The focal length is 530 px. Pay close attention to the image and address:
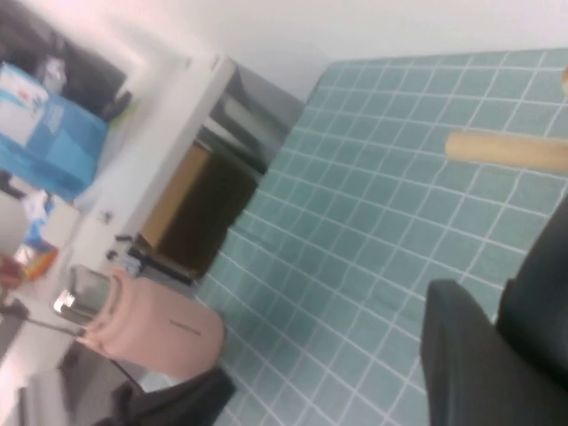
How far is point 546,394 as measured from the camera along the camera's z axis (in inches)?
2.99

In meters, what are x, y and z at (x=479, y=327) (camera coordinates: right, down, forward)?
(0.035, 0.019, 0.093)

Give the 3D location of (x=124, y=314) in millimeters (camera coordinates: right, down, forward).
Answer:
(-164, 103, 581)

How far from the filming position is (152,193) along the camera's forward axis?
929 mm

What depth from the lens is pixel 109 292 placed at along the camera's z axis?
22.88 inches

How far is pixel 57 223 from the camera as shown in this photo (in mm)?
1056

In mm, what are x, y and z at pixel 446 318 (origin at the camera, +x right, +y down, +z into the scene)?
(32, 19, 103)

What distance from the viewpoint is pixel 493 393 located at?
0.075 metres

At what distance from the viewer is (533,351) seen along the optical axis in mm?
91

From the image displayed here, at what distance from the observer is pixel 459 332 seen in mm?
94

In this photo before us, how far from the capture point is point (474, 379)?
0.079 meters

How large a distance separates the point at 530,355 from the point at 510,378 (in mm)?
15

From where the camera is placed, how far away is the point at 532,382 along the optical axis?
0.078m
